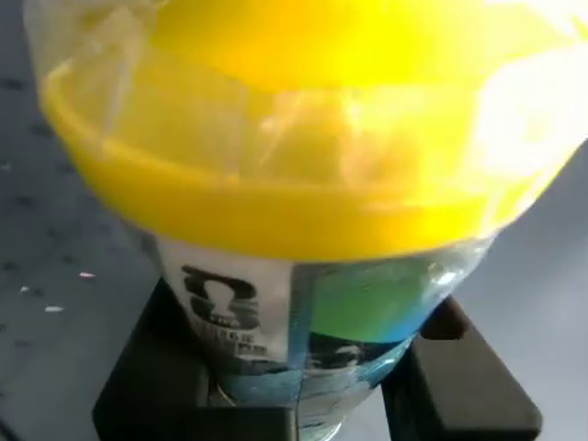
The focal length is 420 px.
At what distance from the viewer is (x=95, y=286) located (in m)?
0.255

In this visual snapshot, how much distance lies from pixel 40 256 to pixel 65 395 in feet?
0.256

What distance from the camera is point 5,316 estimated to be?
213 millimetres

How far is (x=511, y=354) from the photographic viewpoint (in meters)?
0.234

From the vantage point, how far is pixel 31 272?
217 millimetres

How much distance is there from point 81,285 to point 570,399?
0.277 metres

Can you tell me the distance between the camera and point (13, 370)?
226mm

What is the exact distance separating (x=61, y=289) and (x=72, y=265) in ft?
0.052

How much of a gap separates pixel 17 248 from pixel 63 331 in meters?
0.063

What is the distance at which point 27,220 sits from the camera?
0.203 m

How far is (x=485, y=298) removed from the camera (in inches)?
10.07

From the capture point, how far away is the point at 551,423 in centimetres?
21.4

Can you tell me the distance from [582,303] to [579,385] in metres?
0.049

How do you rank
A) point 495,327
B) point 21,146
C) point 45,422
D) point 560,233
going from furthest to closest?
point 560,233, point 495,327, point 45,422, point 21,146

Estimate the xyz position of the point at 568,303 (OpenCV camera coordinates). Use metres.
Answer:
(0.156, 0.048, 0.252)

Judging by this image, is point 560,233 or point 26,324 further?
point 560,233

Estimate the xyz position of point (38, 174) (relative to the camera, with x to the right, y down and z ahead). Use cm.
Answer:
(-12.6, -2.3, 19.8)

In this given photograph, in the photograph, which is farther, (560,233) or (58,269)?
(560,233)

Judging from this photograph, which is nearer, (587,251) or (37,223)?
(37,223)

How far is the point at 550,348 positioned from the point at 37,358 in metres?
0.287

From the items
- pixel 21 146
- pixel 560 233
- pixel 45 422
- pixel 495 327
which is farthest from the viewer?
pixel 560 233

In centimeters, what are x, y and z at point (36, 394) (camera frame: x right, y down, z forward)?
(-14.3, 9.7, 21.9)

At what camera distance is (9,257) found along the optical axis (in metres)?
0.202
